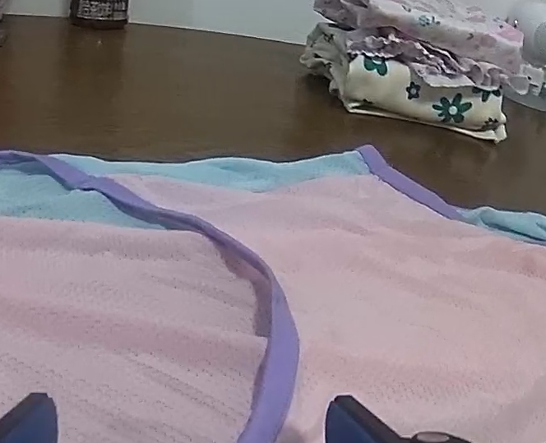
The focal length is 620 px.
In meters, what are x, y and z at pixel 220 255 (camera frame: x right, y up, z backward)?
(-0.023, -0.015, -0.268)

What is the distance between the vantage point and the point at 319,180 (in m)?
0.352

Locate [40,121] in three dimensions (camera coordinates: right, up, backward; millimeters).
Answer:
(-147, 66, -369)

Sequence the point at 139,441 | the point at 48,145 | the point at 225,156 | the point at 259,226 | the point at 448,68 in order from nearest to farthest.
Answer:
the point at 139,441, the point at 259,226, the point at 48,145, the point at 225,156, the point at 448,68

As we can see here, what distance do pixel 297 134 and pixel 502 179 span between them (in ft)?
0.554

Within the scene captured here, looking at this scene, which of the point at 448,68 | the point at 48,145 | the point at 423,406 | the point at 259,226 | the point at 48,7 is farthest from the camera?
the point at 48,7

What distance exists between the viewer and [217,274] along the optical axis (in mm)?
257

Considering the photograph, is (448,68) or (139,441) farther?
(448,68)

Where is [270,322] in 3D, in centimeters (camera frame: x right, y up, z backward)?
(-0.1, -3.9, -23.5)

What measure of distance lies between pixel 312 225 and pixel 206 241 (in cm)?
5.9

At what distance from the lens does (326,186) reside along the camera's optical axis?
1.139 ft

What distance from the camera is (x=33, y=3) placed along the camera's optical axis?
63.2 cm

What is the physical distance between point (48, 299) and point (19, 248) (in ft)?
0.122

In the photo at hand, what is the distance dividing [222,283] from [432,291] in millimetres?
103

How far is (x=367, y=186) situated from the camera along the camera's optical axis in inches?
14.15

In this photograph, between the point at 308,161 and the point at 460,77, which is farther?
the point at 460,77

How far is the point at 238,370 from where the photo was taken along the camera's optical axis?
0.212 m

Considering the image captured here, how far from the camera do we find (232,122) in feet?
1.422

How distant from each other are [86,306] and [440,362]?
0.142m

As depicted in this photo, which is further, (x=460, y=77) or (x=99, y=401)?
(x=460, y=77)

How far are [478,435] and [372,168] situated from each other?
206 mm

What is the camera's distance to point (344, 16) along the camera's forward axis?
0.522m

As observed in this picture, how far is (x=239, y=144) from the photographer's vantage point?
39.9 cm
